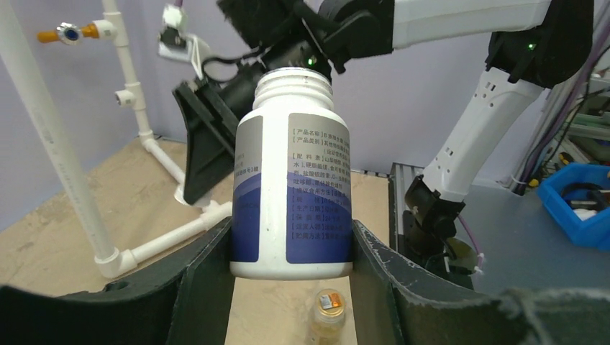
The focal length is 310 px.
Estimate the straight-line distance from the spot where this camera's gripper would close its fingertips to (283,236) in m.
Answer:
0.041

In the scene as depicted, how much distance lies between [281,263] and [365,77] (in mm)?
684

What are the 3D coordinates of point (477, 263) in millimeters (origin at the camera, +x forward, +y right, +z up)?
(562, 307, -163)

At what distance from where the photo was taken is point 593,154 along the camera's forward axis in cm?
108.8

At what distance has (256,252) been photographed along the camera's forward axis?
0.109 m

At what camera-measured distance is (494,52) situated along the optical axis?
1.324 ft

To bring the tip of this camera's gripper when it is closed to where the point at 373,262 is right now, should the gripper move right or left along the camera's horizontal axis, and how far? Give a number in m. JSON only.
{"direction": "right", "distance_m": 0.027}

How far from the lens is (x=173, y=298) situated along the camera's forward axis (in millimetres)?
71

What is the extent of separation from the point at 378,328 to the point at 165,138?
3.148 feet

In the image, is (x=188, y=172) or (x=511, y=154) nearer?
(x=188, y=172)

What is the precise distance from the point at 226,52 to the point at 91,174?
0.430 m

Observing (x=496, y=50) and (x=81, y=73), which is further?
(x=81, y=73)

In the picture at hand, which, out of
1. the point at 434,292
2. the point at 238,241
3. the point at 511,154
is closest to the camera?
the point at 434,292

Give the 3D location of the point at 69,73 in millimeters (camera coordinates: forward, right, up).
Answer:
(664, -518, 217)

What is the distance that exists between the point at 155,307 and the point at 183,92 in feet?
0.916

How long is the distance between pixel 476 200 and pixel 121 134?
91.8cm

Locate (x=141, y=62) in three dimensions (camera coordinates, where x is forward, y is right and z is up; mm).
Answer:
(826, -450, 298)

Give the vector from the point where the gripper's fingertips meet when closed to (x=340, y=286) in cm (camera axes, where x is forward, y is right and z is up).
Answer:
(37.0, 6.0, -16.4)

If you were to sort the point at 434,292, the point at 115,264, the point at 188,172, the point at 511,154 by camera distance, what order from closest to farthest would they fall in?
1. the point at 434,292
2. the point at 188,172
3. the point at 115,264
4. the point at 511,154

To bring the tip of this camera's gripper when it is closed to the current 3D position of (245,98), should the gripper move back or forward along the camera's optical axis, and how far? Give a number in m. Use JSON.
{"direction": "forward", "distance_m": 0.170}

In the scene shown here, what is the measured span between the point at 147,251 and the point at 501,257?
2.093 ft

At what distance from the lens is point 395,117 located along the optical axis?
30.10 inches

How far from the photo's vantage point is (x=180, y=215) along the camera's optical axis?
62.8cm

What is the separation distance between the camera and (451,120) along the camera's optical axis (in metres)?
0.740

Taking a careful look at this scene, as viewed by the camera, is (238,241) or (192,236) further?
(192,236)

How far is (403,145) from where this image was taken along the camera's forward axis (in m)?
0.803

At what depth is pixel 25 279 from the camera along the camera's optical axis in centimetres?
48.5
